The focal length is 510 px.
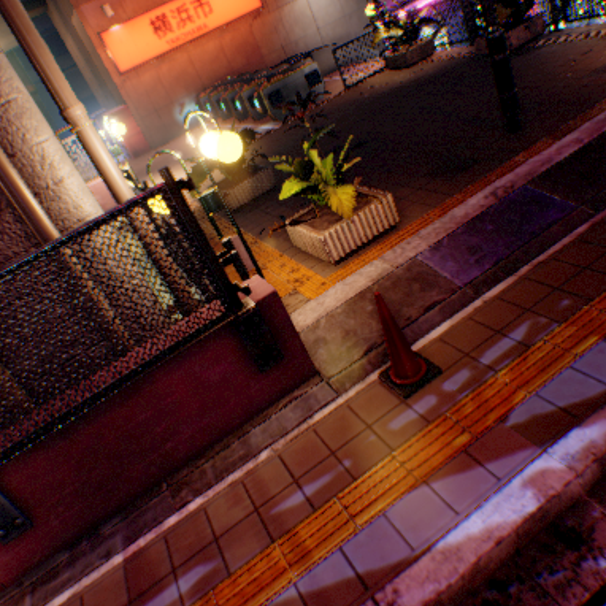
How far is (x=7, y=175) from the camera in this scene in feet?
13.6

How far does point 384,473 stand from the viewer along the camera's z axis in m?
3.63

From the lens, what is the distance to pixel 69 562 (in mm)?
4061

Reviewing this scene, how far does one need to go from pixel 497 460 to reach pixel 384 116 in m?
8.88

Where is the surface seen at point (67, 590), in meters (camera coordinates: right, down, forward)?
(-1.77, 2.14, 3.89)

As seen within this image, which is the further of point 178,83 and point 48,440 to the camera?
point 178,83

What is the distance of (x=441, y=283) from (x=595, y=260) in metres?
1.33

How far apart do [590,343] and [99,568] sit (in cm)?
406

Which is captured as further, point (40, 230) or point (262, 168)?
point (262, 168)

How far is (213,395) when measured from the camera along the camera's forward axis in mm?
4335

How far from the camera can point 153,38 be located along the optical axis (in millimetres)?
19331

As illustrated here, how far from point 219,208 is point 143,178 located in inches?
494

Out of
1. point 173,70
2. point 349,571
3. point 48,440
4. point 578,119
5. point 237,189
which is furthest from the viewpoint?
point 173,70

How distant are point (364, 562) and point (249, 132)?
754 centimetres

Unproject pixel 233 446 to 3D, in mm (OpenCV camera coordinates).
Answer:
(-598, 1205, 4399)

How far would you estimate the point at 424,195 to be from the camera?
6.66 meters

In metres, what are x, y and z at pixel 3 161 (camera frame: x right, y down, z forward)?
(-2.52, -1.20, 4.10)

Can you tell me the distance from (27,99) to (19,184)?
87cm

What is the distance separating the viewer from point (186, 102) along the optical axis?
20.8 metres

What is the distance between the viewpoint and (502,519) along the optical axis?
3.08 metres

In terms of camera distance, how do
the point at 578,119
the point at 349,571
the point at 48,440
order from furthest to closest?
the point at 578,119 > the point at 48,440 > the point at 349,571

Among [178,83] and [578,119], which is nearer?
[578,119]

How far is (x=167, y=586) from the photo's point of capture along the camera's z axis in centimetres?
359
